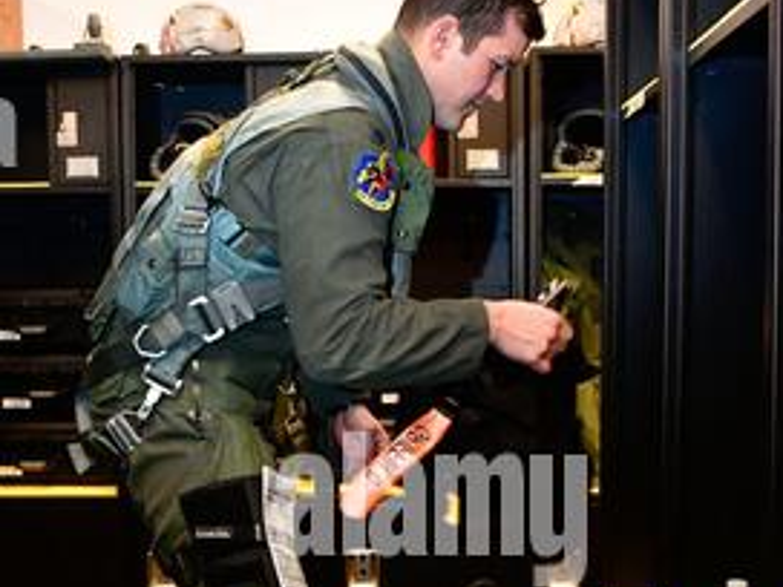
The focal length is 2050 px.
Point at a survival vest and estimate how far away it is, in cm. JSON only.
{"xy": [214, 248], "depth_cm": 305.3}
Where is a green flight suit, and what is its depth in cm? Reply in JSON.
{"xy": [240, 447], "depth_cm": 307.1}
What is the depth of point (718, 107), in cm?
291.4
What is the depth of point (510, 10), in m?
3.06
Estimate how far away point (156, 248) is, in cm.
310.8
